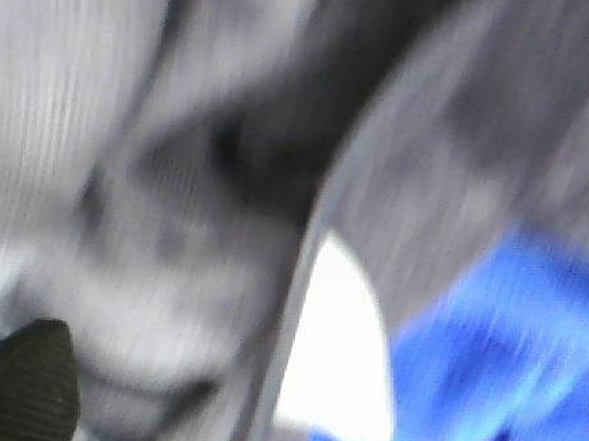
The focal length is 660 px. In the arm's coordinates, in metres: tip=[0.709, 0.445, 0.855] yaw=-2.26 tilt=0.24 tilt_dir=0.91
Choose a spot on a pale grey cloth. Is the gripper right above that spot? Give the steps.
Pale grey cloth: pixel (4, 101)
Where the gripper would land: (370, 275)
Offset right in the picture ≈ -0.064 m
Offset up in the picture ≈ 0.043 m
Picture right, in the arm's axes = (cos(yaw), sin(yaw)) = (cos(-2.26), sin(-2.26)) = (-0.636, -0.772)
Picture up, in the arm's axes = (-sin(yaw), cos(yaw)) = (0.772, -0.636)
Move = offset right × picture right + offset up × picture up = -0.064 × (-0.636, -0.772) + 0.043 × (0.772, -0.636) = (0.074, 0.022) m
New position = tip + move = (0.709, 0.445) + (0.074, 0.022) = (0.783, 0.467) m
Length of the move = √(0.074² + 0.022²) = 0.077 m
Lined up (within 0.02 m)? 0.077 ≥ 0.02, so no
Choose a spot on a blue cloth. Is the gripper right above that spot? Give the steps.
Blue cloth: pixel (514, 355)
Where the gripper would land: (370, 275)
Offset right in the picture ≈ 0.035 m
Offset up in the picture ≈ -0.022 m
Picture right, in the arm's axes = (cos(yaw), sin(yaw)) = (cos(-2.26), sin(-2.26)) = (-0.636, -0.772)
Picture up, in the arm's axes = (-sin(yaw), cos(yaw)) = (0.772, -0.636)
Move = offset right × picture right + offset up × picture up = 0.035 × (-0.636, -0.772) + (-0.022) × (0.772, -0.636) = (-0.039, -0.013) m
New position = tip + move = (0.709, 0.445) + (-0.039, -0.013) = (0.670, 0.432) m
Length of the move = √((-0.039)² + (-0.013)²) = 0.041 m
Lined up (within 0.02 m)? 0.041 ≥ 0.02, so no
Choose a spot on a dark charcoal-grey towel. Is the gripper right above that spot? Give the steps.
Dark charcoal-grey towel: pixel (554, 128)
Where the gripper would land: (370, 275)
Offset right in the picture ≈ 0.037 m
Offset up in the picture ≈ 0.034 m
Picture right, in the arm's axes = (cos(yaw), sin(yaw)) = (cos(-2.26), sin(-2.26)) = (-0.636, -0.772)
Picture up, in the arm's axes = (-sin(yaw), cos(yaw)) = (0.772, -0.636)
Move = offset right × picture right + offset up × picture up = 0.037 × (-0.636, -0.772) + 0.034 × (0.772, -0.636) = (0.003, -0.050) m
New position = tip + move = (0.709, 0.445) + (0.003, -0.050) = (0.712, 0.395) m
Length of the move = √(0.003² + (-0.050)²) = 0.050 m
Lined up (within 0.02 m)? 0.050 ≥ 0.02, so no
